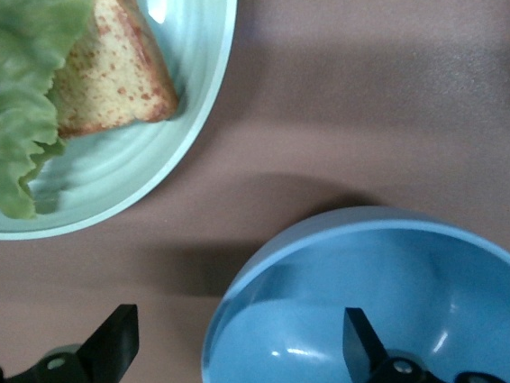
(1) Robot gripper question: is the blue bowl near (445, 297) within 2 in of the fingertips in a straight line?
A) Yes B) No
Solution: B
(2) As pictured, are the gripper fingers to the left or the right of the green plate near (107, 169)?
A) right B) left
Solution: A
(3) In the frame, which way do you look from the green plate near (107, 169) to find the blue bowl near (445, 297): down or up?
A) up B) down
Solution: B
